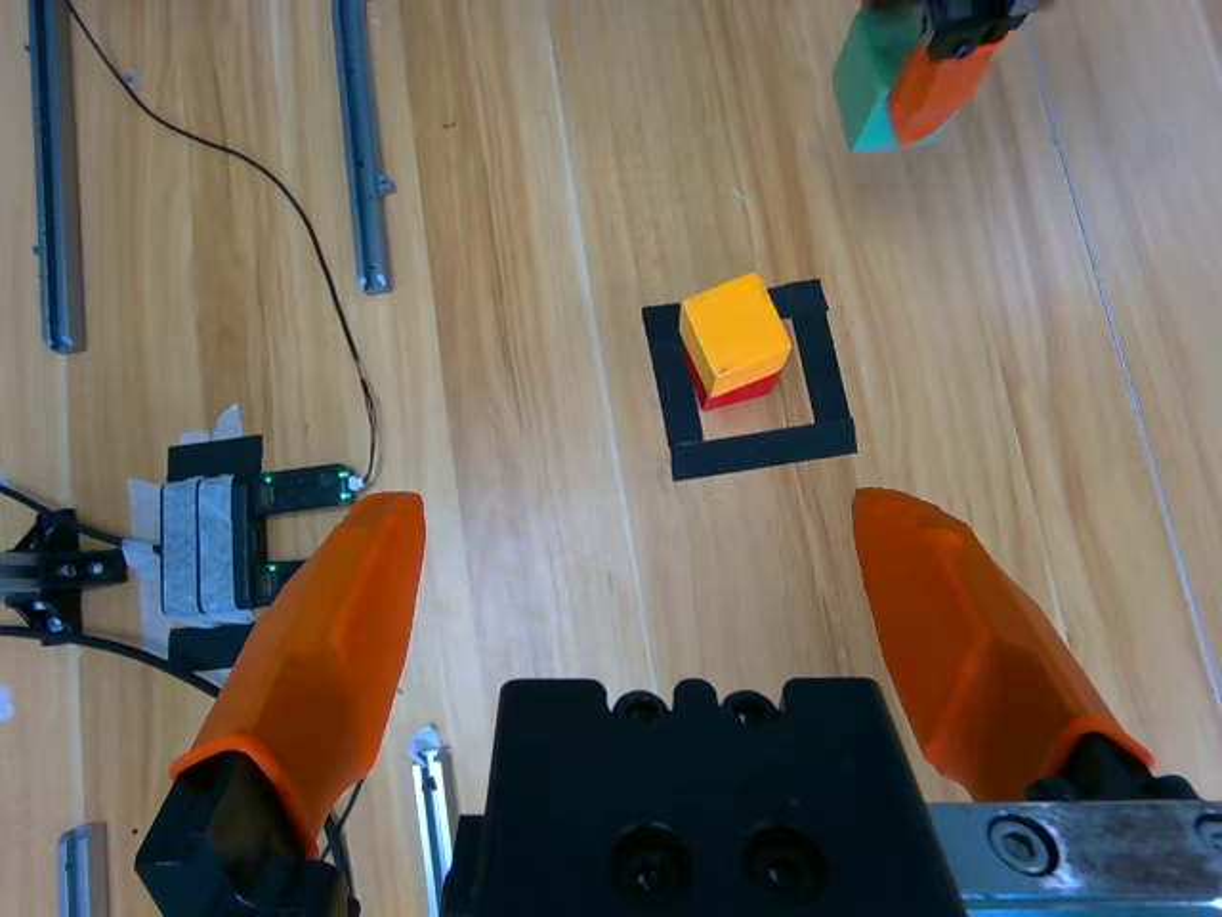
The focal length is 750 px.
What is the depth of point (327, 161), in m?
0.454
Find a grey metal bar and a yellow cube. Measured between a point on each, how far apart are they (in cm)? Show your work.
Grey metal bar: at (58, 249), depth ≈ 43.9 cm
Yellow cube: at (732, 329), depth ≈ 34.2 cm
Difference across the image ≈ 38.9 cm
Depth difference = 43.9 - 34.2 = 9.7 cm
Distance = sqrt(difference across the image^2 + depth difference^2) = sqrt(38.9^2 + 9.7^2) = 40.1 cm
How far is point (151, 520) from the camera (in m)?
0.422
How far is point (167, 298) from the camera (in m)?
0.445
